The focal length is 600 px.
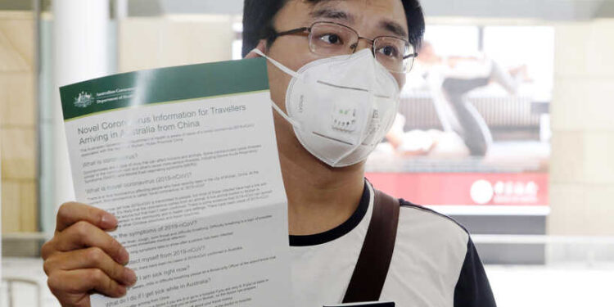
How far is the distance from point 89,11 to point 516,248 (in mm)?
3532

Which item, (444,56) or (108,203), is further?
(444,56)

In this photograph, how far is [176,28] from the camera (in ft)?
14.9

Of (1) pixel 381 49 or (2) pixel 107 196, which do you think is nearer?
(2) pixel 107 196

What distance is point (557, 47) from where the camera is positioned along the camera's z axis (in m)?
4.39

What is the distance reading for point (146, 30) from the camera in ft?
14.9

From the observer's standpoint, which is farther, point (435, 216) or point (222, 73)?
point (435, 216)

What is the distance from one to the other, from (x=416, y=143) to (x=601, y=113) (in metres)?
1.42

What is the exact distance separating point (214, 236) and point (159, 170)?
0.38 feet

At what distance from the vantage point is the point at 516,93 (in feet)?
14.2

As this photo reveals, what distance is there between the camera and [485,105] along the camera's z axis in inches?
170

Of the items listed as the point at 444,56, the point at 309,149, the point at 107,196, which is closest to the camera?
the point at 107,196

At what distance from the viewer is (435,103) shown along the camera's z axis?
4.34m

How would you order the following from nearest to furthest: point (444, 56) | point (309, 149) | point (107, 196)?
1. point (107, 196)
2. point (309, 149)
3. point (444, 56)

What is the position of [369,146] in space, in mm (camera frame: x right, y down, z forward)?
(118, -14, 1121)

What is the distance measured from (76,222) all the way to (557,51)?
4.28m

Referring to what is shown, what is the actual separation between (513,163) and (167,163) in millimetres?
3980

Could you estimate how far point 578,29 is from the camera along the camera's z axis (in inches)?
174

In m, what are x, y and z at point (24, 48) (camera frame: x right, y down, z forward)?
(-2.21, -0.82, 4.68)

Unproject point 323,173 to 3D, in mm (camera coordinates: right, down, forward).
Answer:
(33, 40, 1155)

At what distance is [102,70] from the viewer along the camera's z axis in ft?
13.6

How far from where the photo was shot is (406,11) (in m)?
1.23

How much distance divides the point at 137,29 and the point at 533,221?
11.0 feet
